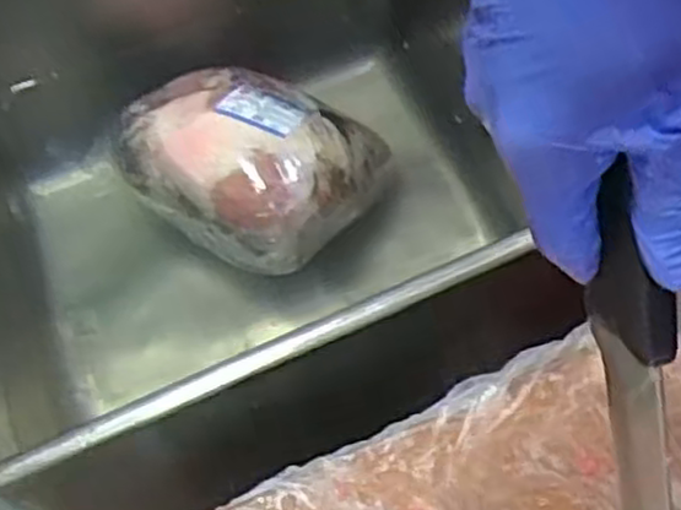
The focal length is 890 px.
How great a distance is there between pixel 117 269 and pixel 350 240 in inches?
11.72

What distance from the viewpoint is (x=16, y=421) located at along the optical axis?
104.4 cm

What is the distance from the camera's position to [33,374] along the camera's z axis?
42.83 inches

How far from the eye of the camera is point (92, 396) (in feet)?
3.621

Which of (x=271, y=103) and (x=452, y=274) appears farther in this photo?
(x=271, y=103)

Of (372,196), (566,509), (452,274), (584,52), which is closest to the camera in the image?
(584,52)

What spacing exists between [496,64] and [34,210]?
3.437ft

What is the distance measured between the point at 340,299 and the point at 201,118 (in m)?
0.293

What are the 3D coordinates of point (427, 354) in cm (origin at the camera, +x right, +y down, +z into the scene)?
(8.2, 9.4, 83.8)

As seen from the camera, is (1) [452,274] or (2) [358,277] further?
(2) [358,277]

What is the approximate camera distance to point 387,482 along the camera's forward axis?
531mm

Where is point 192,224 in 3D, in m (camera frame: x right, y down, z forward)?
(-0.180, -0.036, 1.073)

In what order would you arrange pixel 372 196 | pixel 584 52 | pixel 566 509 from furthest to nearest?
pixel 372 196
pixel 566 509
pixel 584 52

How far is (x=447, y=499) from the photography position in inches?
20.69

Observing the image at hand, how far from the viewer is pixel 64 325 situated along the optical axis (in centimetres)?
112.3

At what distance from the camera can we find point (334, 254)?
114.9cm

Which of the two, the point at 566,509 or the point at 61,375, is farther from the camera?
the point at 61,375

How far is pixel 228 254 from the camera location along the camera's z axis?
106.3 cm

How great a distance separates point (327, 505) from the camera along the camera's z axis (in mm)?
525

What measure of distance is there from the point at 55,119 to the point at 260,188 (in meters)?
0.407

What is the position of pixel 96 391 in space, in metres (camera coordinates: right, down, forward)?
(-0.306, 0.171, 1.107)

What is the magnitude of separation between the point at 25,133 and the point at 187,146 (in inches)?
13.55

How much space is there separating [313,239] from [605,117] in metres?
0.819
